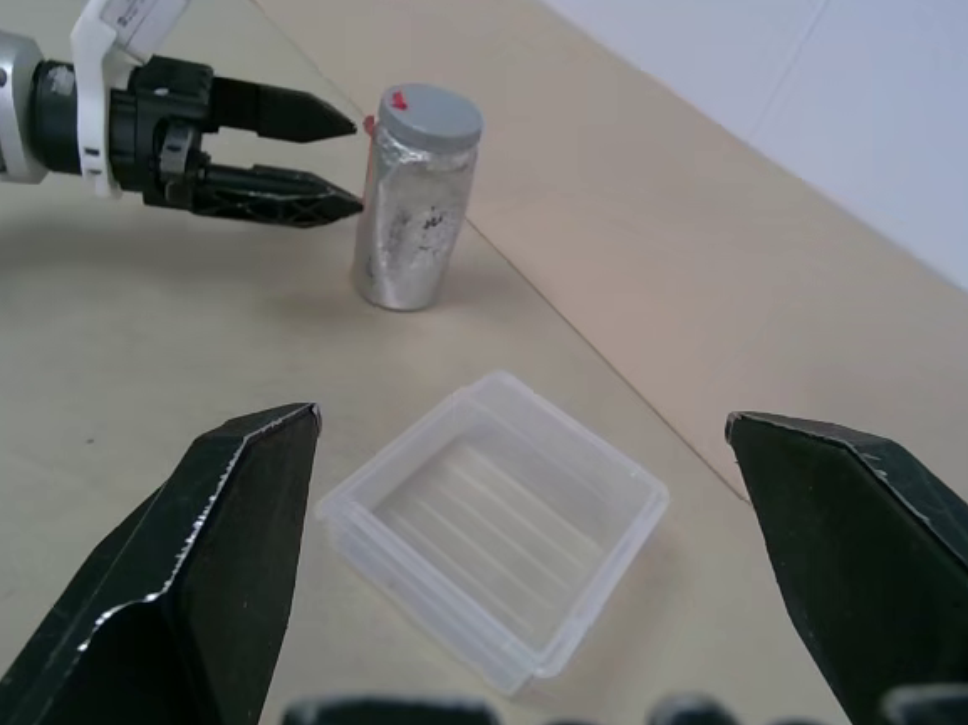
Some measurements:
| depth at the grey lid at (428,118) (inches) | 12.1 |
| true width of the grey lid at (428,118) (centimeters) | 4.7 |
